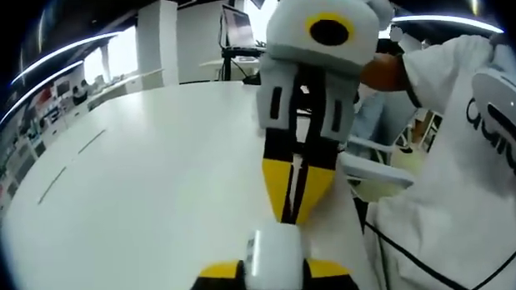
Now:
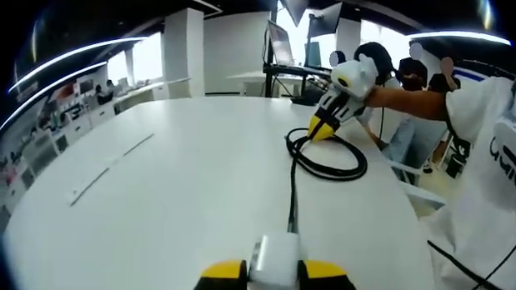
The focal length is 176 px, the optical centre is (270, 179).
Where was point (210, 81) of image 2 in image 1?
[184, 70]
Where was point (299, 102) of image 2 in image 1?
[250, 82]
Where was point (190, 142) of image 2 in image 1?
[128, 133]
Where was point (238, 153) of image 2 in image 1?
[161, 137]
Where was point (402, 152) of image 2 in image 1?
[370, 129]
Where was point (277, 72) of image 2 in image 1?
[233, 56]
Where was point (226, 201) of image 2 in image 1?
[132, 183]
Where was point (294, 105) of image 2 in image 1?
[246, 85]
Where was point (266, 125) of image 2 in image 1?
[201, 107]
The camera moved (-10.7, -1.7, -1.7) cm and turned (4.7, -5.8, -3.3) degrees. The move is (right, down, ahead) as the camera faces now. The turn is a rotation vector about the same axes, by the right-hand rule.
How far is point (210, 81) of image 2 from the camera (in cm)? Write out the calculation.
Same point in image 1: (184, 70)
Lens distortion: too large to triangulate
Depth ≈ 433.7 cm
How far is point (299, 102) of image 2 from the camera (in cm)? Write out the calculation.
Same point in image 1: (250, 82)
Lens distortion: too large to triangulate
Depth ≈ 63.8 cm
